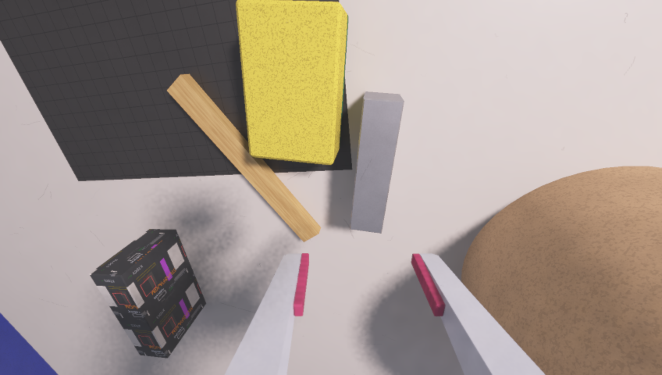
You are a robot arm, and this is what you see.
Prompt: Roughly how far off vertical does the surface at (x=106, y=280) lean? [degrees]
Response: 90 degrees

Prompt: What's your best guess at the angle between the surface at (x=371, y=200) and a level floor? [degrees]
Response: 0 degrees

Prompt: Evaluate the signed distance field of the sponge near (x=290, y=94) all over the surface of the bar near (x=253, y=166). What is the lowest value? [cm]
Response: 1.6 centimeters

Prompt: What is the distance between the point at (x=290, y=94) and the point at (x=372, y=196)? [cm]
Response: 8.3 centimeters

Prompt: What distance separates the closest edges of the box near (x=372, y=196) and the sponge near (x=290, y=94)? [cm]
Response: 1.5 centimeters

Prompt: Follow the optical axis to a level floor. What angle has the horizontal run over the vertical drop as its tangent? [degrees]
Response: 27 degrees

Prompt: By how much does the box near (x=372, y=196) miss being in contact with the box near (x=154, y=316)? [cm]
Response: 18.5 centimeters

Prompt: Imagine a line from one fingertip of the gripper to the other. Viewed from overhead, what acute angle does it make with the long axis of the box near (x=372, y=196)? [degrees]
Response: 87 degrees

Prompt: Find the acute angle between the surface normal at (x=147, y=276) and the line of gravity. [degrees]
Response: 90 degrees

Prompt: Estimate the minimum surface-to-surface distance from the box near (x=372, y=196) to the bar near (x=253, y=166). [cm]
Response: 3.8 centimeters

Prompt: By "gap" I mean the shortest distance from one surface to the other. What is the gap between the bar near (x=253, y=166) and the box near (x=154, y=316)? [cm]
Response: 11.3 centimeters

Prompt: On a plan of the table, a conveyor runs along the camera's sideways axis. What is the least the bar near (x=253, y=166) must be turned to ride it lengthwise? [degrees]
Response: 52 degrees

